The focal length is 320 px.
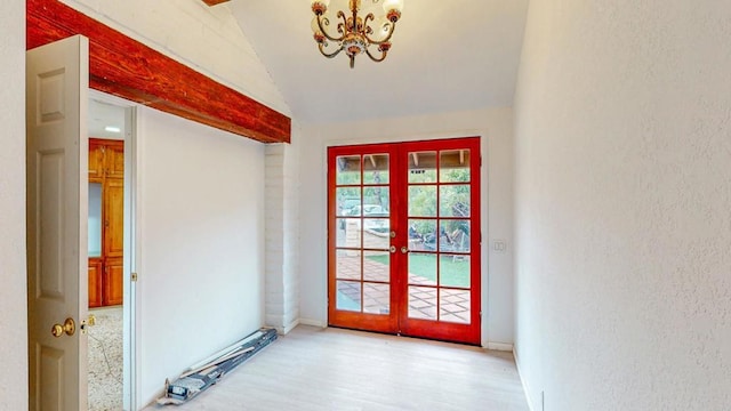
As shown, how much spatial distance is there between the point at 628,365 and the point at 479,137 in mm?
2780

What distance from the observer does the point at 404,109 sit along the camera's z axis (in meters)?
3.49

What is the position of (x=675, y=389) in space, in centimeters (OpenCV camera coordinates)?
(64, 38, 67)

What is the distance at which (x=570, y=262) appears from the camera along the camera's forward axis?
137 cm

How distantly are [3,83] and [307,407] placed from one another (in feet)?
7.75

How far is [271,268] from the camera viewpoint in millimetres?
3709

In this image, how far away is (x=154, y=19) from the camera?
2105 mm

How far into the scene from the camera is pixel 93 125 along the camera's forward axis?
384cm

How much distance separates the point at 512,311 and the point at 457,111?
6.90 ft

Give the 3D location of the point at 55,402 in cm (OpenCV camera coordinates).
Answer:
(-125, 80, 131)

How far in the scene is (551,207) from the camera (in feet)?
5.60

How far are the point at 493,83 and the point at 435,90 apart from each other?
0.54 metres

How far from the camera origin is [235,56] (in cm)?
285

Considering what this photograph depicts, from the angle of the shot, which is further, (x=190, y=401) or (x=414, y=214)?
(x=414, y=214)

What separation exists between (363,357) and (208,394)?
133cm

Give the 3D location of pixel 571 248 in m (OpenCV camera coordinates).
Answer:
(0.86, 0.18, 1.36)

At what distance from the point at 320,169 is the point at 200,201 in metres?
1.45

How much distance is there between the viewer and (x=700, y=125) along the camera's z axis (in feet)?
1.95

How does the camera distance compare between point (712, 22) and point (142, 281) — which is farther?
point (142, 281)

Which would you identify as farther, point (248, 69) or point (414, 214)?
point (414, 214)

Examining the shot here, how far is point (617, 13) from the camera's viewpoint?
3.06 feet

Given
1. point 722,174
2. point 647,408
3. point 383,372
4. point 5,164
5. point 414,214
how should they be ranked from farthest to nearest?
point 414,214 → point 383,372 → point 5,164 → point 647,408 → point 722,174

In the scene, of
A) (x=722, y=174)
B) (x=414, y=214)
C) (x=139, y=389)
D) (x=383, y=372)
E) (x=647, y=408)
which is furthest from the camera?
(x=414, y=214)
